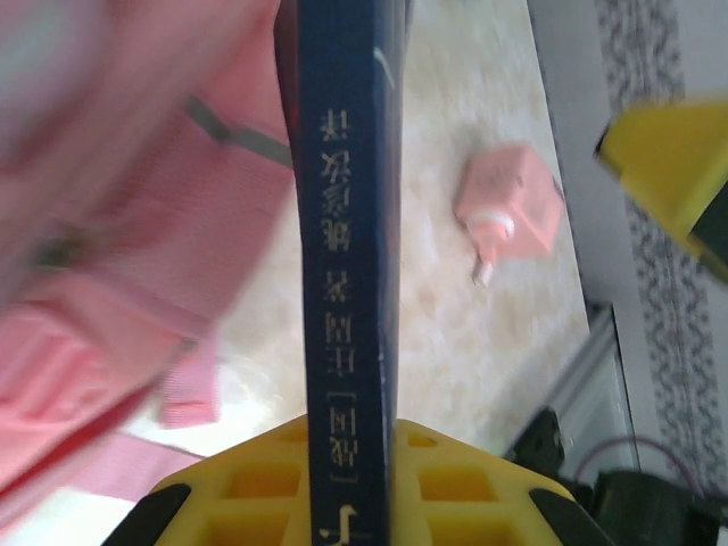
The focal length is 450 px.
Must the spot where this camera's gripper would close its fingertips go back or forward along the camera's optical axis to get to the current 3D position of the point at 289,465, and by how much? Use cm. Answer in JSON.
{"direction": "back", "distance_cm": 2.3}

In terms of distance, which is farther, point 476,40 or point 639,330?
point 639,330

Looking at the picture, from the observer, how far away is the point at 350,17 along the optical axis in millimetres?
47

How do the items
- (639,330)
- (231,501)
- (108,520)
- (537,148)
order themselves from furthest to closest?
(639,330) > (537,148) > (108,520) > (231,501)

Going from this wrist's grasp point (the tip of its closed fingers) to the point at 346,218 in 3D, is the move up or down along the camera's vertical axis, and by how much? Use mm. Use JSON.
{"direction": "up", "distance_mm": 41}

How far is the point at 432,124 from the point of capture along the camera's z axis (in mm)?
347

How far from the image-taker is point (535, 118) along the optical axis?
462 mm

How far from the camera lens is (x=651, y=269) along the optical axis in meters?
0.543

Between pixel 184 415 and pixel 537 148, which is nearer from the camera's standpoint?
pixel 184 415

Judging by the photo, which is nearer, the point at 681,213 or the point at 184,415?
the point at 681,213

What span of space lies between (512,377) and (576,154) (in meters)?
0.298

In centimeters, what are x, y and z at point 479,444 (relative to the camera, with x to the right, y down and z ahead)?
(10.6, 14.5, 38.5)

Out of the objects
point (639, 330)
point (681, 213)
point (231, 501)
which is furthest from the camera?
point (639, 330)

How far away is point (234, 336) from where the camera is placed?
0.769 feet

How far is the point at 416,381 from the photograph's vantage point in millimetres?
330

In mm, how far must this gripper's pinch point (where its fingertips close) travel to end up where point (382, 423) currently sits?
44

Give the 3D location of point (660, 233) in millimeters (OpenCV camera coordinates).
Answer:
(356, -50, 519)

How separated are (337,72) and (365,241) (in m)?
0.018

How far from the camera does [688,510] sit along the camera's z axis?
0.308m

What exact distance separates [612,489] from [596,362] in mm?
262

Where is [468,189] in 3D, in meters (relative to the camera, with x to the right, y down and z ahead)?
(0.090, -0.071, 0.361)

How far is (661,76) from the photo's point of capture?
1.507 feet

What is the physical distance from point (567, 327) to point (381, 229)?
51.8 cm

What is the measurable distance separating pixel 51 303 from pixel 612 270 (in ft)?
1.996

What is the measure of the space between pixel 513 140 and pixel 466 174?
9.3 cm

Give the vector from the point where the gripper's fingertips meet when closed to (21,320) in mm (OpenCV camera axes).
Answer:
(-100, -21, 37)

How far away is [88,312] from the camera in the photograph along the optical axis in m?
0.149
